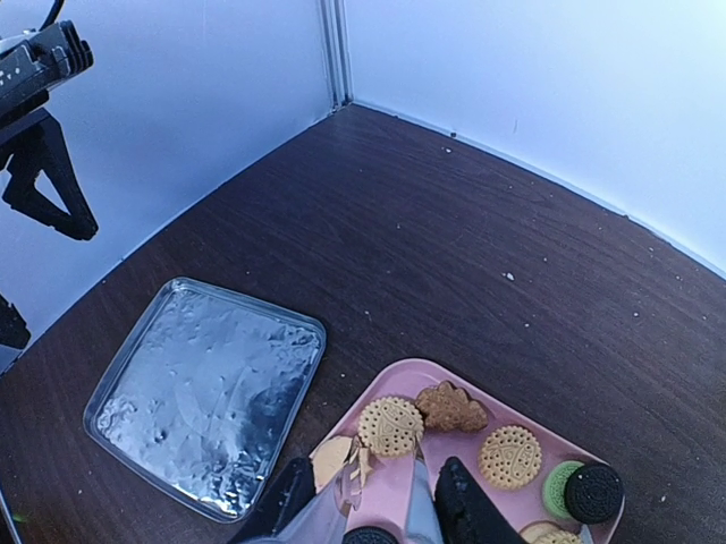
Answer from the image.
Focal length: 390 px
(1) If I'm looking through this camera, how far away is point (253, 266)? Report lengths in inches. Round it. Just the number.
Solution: 15
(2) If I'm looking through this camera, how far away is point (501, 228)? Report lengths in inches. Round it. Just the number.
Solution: 16
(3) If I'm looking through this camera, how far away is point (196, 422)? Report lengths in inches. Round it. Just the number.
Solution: 11
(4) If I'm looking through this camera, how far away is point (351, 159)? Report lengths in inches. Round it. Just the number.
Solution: 19
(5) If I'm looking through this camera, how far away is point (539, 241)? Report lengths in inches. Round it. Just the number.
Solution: 15
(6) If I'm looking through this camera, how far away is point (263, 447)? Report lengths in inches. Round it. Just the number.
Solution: 10
